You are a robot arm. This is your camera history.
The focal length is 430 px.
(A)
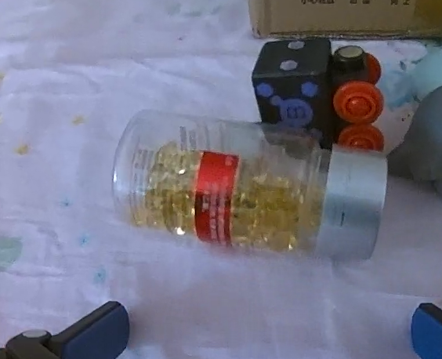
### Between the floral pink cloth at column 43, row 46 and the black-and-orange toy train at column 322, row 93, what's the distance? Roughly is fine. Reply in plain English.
approx 8 inches

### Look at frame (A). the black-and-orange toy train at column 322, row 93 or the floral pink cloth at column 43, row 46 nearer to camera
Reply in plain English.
Closer: the black-and-orange toy train

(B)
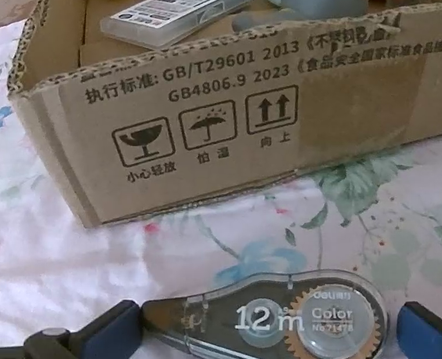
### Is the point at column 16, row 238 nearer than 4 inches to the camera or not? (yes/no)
No

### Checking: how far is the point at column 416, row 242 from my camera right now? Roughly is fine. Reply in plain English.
7 inches.

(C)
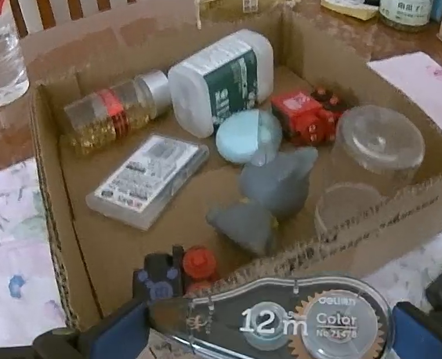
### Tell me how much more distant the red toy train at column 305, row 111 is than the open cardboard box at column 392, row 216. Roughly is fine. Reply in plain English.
Looks like 4 inches.

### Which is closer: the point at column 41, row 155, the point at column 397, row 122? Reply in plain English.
Looks like the point at column 397, row 122.

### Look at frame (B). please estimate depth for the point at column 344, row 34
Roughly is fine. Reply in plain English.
The point at column 344, row 34 sits about 6 inches away.

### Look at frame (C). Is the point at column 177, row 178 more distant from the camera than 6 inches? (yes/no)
Yes

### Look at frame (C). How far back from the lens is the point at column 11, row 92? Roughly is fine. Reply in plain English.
Somewhere near 18 inches.

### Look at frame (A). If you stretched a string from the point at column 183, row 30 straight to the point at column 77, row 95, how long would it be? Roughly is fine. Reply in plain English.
I get 3 inches.

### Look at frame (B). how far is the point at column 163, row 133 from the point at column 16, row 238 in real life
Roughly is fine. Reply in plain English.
Approximately 4 inches.

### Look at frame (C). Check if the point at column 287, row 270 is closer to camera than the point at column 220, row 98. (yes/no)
Yes

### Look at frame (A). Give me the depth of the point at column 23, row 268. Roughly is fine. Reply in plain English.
That's 7 inches.

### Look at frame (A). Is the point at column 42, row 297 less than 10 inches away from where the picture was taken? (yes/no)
Yes

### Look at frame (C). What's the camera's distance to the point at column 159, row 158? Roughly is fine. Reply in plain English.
The depth is 13 inches.

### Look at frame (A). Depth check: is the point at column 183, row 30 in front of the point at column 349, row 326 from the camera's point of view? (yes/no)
No

